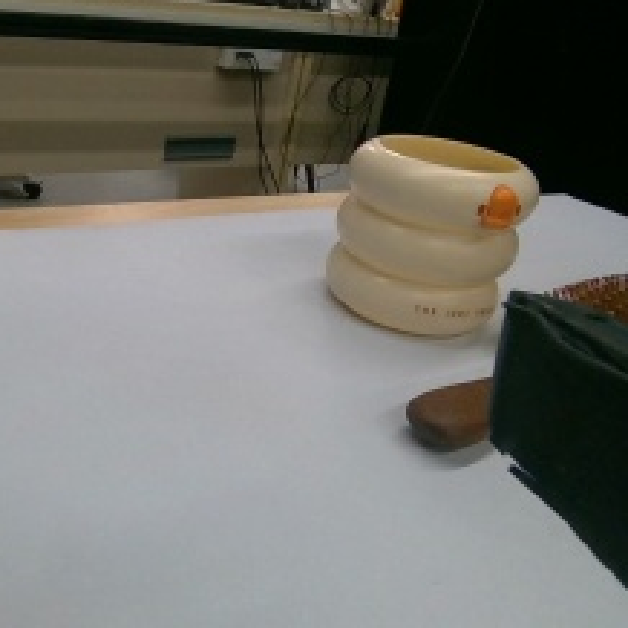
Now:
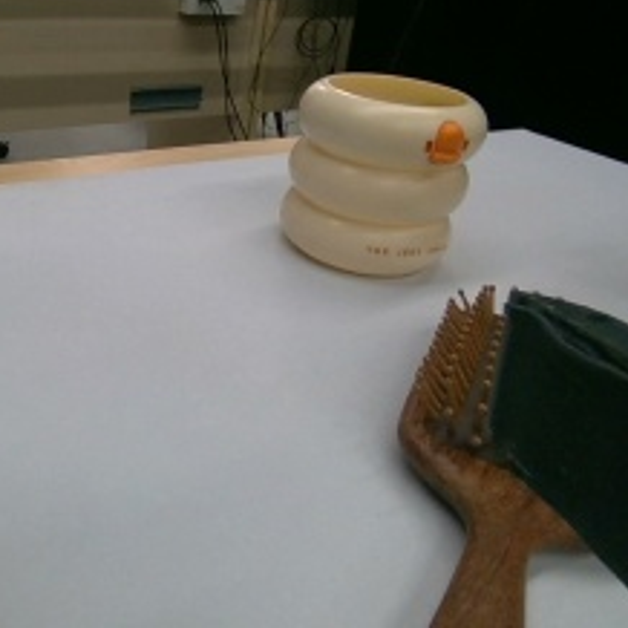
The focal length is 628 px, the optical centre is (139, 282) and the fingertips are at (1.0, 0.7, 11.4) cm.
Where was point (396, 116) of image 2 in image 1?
[448, 179]
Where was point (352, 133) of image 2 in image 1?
[403, 194]
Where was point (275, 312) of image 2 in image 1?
[321, 367]
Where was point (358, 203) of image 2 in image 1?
[406, 262]
